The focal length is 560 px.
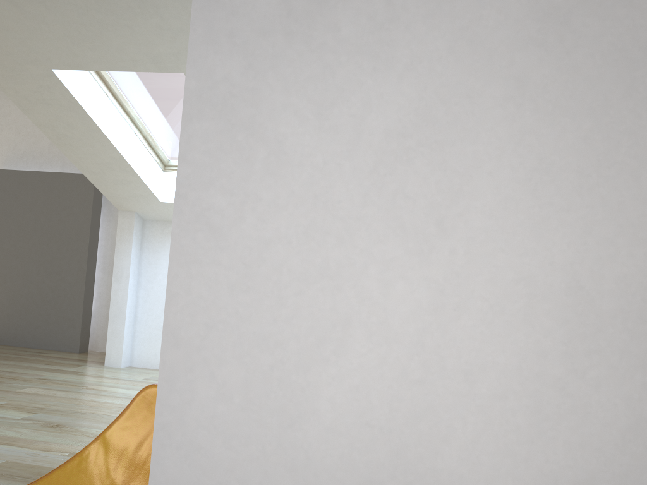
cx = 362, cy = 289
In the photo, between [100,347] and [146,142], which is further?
[100,347]

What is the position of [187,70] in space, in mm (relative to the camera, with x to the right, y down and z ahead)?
(-88, -110, 283)

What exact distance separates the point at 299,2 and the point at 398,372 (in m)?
0.19

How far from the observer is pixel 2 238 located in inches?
282

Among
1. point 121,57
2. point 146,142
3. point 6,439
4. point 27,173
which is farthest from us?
point 27,173

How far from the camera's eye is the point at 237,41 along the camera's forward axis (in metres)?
0.28

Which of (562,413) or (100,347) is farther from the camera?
(100,347)

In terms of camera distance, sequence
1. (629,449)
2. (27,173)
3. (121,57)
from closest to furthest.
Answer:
(629,449), (121,57), (27,173)

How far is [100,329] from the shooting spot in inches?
286

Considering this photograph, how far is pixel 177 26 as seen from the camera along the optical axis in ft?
11.9

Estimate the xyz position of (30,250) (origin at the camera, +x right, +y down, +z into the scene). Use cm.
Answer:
(-420, -49, 710)

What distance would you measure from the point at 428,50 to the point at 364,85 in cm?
3

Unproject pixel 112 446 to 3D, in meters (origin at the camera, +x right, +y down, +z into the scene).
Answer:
(-0.64, 0.40, 1.43)

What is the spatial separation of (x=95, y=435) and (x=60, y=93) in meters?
2.72

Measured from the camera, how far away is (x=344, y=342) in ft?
0.87

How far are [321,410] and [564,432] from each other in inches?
4.4

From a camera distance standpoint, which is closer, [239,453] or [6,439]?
[239,453]

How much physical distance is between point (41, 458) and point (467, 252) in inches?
132

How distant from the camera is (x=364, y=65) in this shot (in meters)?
0.27

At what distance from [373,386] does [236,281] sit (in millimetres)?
84

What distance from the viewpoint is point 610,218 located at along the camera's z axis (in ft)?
0.82

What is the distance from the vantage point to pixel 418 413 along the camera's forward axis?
261 mm

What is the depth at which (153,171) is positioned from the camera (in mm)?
5680
